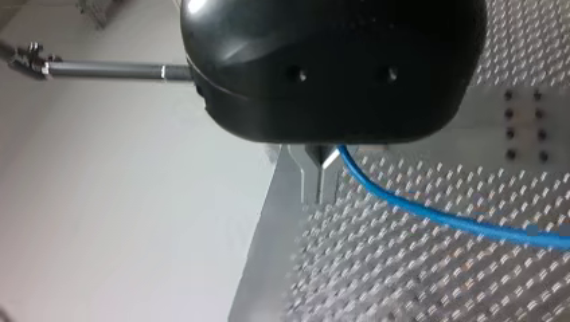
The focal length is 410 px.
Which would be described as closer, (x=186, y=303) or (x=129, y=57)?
(x=186, y=303)

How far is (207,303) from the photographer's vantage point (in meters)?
0.410

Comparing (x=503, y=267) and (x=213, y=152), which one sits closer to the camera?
(x=503, y=267)

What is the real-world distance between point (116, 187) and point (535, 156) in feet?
1.616

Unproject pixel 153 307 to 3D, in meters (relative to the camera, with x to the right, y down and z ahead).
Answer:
(-0.139, 0.138, 0.420)

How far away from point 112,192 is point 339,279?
31.5 centimetres

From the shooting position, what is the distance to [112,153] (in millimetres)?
566

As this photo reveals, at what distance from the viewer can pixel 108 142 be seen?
57.9 cm

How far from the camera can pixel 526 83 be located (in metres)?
0.487

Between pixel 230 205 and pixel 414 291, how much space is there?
0.223 meters

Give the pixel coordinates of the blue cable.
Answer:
(430, 215)

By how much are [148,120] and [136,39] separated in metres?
0.212

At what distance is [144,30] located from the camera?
731mm

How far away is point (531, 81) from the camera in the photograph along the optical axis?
487 mm

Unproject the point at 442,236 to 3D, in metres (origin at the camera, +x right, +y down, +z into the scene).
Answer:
(0.149, 0.062, 0.399)

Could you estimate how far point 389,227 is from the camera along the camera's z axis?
1.363ft

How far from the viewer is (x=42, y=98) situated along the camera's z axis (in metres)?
0.672
